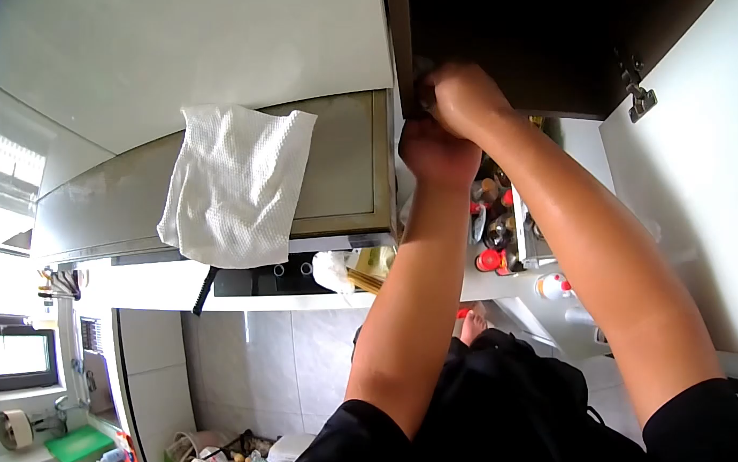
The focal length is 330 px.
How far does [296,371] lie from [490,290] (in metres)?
1.262

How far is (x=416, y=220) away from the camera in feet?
1.255

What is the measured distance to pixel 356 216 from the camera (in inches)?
12.60

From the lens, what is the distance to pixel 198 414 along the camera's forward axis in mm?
1608

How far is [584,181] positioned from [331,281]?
0.869 meters

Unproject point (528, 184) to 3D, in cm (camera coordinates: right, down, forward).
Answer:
(15.0, -4.7, 28.4)

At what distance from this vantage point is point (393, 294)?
361mm

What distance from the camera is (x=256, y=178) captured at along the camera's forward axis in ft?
1.108

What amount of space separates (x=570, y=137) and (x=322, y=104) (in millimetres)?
535

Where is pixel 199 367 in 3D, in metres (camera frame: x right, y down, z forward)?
(-1.123, 0.827, 1.764)

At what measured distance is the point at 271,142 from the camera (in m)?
0.333

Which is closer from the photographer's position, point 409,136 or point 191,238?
point 191,238

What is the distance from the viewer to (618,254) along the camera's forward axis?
0.699 feet

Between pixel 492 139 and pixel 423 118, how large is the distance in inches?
6.00

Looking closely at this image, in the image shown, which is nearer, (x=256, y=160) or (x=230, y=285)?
(x=256, y=160)

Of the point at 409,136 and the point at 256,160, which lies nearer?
the point at 256,160

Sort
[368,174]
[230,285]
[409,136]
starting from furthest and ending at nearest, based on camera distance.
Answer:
[230,285]
[409,136]
[368,174]

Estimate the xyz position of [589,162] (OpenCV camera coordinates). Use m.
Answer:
(0.452, -0.154, 0.564)

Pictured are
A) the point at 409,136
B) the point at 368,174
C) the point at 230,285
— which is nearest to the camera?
the point at 368,174

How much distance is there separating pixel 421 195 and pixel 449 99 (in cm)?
11.9

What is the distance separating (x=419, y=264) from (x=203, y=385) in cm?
199.8

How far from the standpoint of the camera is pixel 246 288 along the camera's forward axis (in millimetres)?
1258

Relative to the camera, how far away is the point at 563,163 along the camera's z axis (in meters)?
0.259
